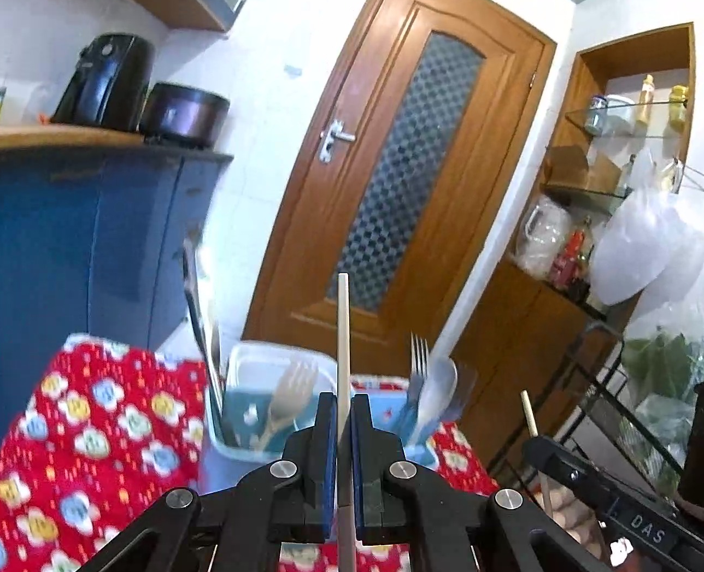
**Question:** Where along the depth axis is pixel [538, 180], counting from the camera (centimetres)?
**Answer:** approx. 120.8cm

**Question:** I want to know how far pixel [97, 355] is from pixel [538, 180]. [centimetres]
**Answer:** approx. 149.8cm

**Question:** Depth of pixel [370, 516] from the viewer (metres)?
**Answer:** approx. 0.063m

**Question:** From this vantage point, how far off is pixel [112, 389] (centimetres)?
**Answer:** approx. 29.6cm

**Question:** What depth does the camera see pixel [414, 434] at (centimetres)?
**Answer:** approx. 27.0cm

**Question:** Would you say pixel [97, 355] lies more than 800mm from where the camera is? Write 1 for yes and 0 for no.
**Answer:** 0

